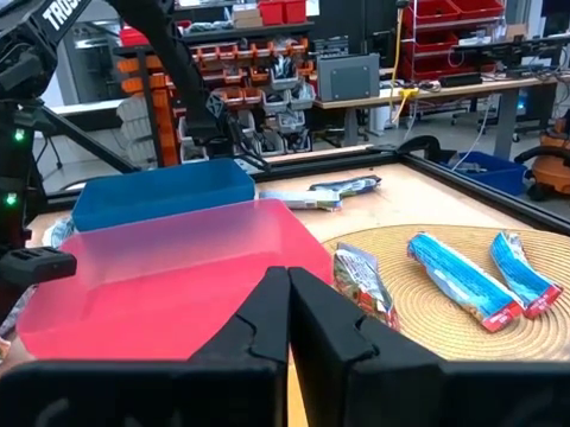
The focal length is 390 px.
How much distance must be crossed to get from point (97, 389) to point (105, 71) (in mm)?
4945

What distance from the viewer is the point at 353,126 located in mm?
2701

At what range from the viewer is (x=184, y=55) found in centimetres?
58.7

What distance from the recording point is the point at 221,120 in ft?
2.280

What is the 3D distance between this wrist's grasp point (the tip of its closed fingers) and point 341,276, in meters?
0.287

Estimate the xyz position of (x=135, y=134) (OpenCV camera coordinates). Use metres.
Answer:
(-1.048, -0.555, 2.605)

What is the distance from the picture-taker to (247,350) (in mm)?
60

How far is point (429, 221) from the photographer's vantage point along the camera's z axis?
54.8cm

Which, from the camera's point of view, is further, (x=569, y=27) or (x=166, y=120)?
(x=569, y=27)

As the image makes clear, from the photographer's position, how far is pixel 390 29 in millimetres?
3719

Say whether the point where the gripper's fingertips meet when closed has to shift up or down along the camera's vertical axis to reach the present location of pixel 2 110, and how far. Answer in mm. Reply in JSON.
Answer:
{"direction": "up", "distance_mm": 107}

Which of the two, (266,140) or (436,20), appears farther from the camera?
(436,20)

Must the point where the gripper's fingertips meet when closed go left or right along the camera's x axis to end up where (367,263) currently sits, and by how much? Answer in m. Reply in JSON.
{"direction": "right", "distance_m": 0.081}

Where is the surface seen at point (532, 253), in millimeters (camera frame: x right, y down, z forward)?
(271, 44, 447)

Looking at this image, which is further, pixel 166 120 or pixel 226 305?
pixel 166 120

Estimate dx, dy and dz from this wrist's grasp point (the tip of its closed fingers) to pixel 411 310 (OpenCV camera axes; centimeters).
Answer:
(11.6, 7.1, 25.7)

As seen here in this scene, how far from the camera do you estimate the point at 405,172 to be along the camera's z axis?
2.503 feet

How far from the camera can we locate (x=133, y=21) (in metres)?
0.516

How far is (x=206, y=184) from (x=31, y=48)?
32.9 cm

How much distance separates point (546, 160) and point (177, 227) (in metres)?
2.810

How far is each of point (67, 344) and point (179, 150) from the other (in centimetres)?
244.8

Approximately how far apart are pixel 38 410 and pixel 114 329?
0.266 m

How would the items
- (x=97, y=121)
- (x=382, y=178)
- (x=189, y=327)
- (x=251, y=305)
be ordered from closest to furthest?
(x=251, y=305) → (x=189, y=327) → (x=382, y=178) → (x=97, y=121)

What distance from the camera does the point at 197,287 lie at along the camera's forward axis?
0.424m

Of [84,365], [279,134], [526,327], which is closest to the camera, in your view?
[84,365]

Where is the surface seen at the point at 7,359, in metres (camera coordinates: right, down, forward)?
(-0.258, 0.136, 0.331)
